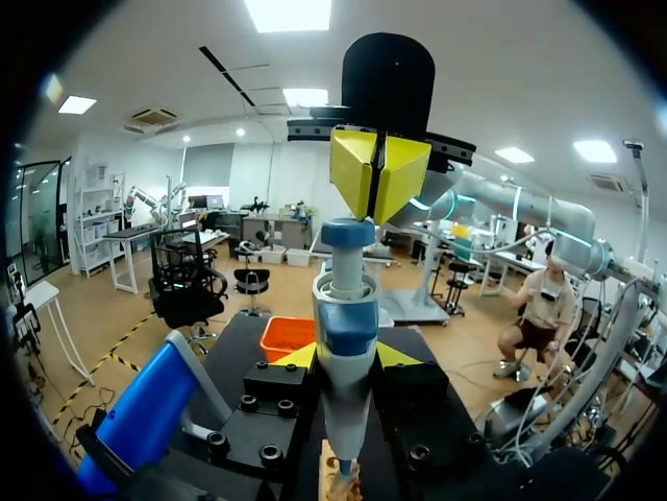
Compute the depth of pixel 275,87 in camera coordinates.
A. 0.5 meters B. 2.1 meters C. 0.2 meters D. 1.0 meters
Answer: B
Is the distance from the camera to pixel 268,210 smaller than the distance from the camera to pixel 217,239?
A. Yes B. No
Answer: B
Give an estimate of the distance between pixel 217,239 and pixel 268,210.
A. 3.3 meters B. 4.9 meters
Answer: A
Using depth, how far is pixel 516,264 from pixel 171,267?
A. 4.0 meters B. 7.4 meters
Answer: A
